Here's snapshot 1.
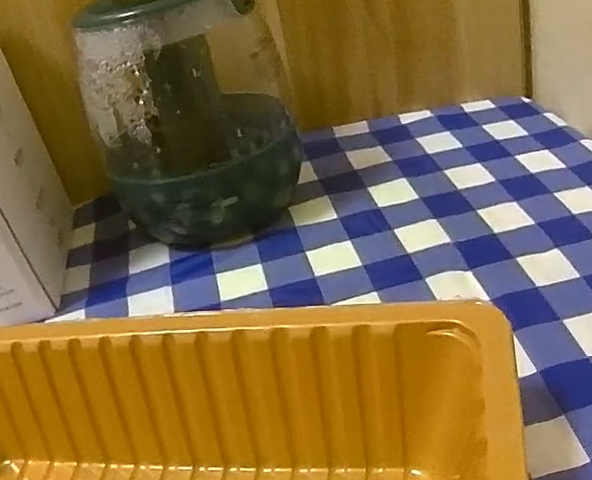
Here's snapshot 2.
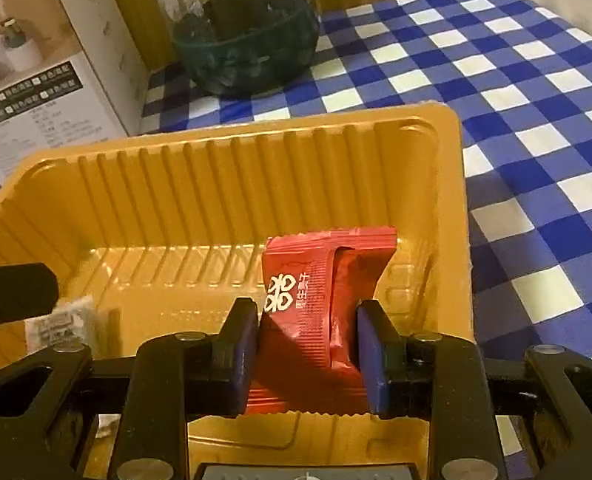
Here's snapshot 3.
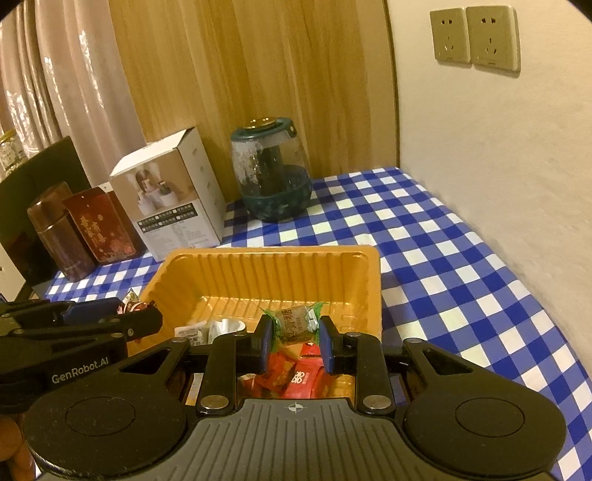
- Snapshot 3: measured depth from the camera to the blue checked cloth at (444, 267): 33 cm
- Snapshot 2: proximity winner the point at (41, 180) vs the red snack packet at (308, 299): the red snack packet at (308, 299)
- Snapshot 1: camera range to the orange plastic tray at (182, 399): 27 cm
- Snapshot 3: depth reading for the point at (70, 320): 15 cm
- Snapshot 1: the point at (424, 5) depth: 51 cm
